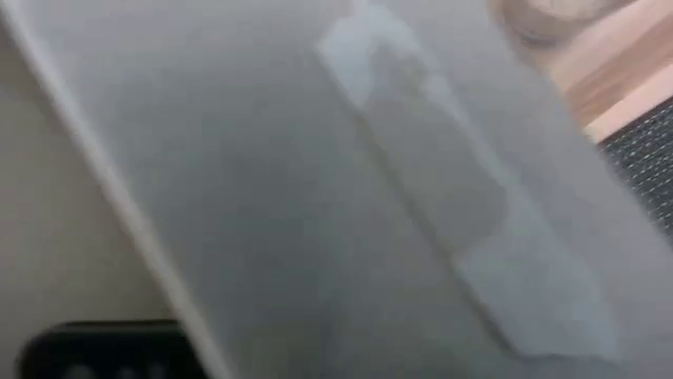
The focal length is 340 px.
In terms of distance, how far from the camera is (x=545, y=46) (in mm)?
253

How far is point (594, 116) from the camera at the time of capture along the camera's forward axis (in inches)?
9.88

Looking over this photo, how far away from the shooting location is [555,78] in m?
0.254

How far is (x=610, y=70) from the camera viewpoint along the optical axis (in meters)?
0.243

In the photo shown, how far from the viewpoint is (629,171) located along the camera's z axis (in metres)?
0.250

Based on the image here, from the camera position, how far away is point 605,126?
0.820 feet

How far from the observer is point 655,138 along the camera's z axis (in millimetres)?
242

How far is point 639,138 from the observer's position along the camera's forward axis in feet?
0.803
